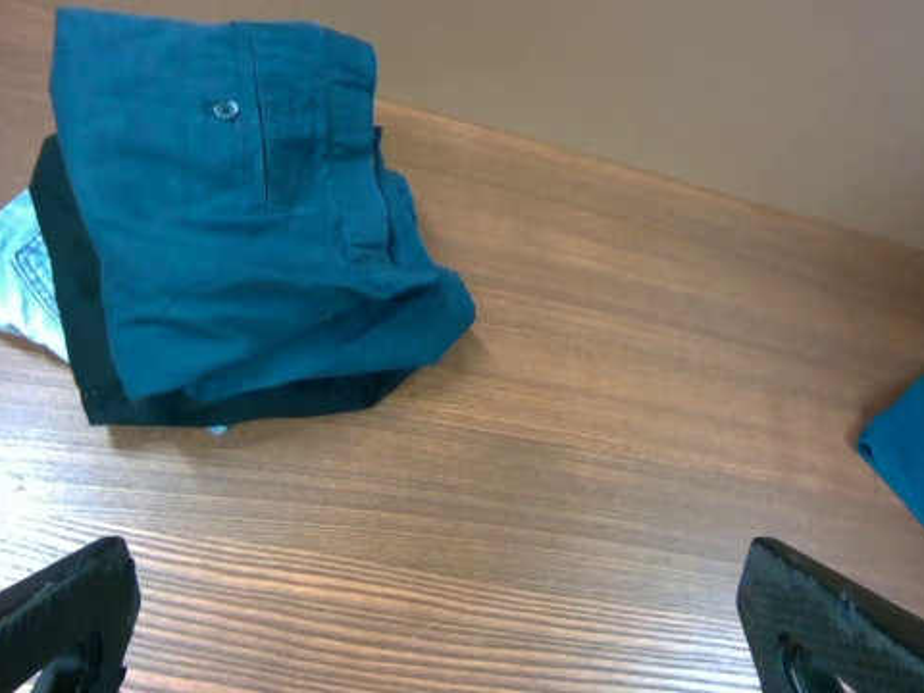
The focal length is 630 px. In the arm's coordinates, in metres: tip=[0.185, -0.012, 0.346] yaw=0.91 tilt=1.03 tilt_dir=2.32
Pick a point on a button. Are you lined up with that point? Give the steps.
Button: pixel (226, 108)
Where the gripper would land if lowered vertically: (291, 687)
Offset right in the picture ≈ -0.097 m
Offset up in the picture ≈ 0.329 m
Picture right, in the arm's axes = (cos(yaw), sin(yaw)) = (cos(0.91), sin(0.91)) = (0.614, 0.790)
Picture up, in the arm's axes = (-sin(yaw), cos(yaw)) = (-0.790, 0.614)
Move = offset right × picture right + offset up × picture up = -0.097 × (0.614, 0.790) + 0.329 × (-0.790, 0.614) = (-0.319, 0.125) m
Target = tip + move = (0.185, -0.012) + (-0.319, 0.125) = (-0.134, 0.113) m
Length of the move = √((-0.319)² + 0.125²) = 0.343 m
Lined up (within 0.02 m)? 0.343 ≥ 0.02, so no
